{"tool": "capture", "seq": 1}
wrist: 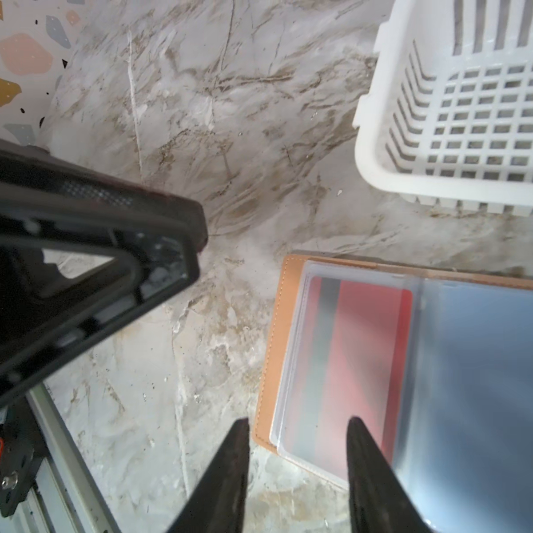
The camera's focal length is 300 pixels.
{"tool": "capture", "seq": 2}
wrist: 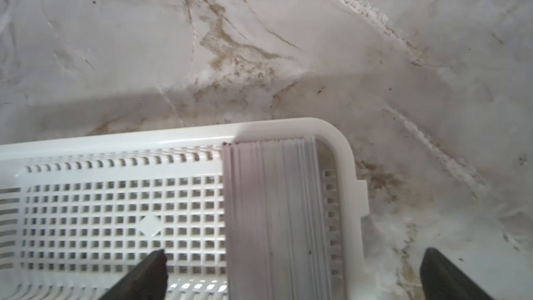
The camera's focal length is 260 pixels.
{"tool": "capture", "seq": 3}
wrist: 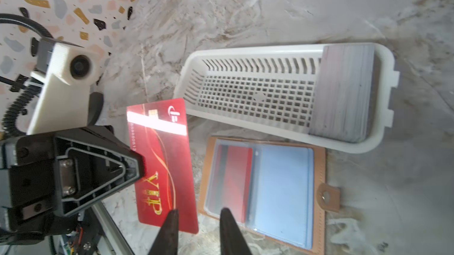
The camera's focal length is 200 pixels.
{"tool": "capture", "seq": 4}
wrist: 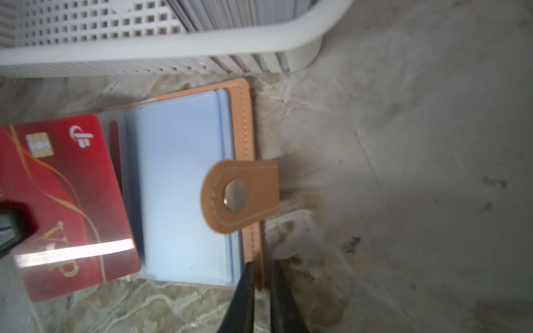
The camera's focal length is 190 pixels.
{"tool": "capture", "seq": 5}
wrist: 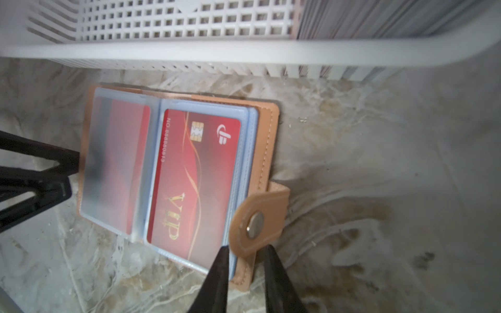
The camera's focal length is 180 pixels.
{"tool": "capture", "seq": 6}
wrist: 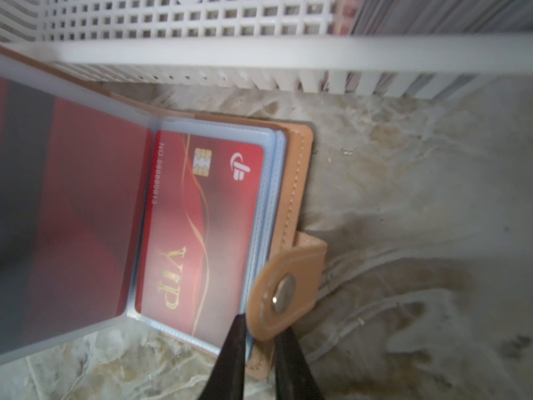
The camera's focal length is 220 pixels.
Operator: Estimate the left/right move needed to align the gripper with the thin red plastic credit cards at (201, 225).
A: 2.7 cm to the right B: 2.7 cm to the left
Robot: B
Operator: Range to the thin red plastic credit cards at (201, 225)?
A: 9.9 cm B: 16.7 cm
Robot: A
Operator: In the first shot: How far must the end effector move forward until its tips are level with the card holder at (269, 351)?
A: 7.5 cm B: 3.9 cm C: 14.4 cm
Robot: A
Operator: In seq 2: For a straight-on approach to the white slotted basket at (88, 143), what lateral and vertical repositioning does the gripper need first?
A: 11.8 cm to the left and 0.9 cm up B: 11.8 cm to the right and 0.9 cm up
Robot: A
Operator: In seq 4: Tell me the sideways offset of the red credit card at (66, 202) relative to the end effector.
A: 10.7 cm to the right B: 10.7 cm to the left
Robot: B
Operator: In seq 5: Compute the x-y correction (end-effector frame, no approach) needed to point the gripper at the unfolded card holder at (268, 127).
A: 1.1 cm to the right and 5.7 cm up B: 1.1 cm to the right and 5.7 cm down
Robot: A
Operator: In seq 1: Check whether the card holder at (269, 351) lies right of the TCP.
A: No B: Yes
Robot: A
